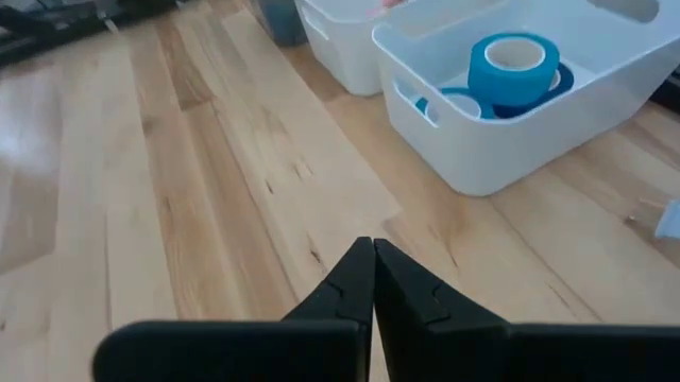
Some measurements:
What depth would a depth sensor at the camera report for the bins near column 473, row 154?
That's 0.214 m.
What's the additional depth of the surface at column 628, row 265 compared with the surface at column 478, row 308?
0.145 m farther.
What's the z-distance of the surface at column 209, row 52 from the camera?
About 0.439 m.
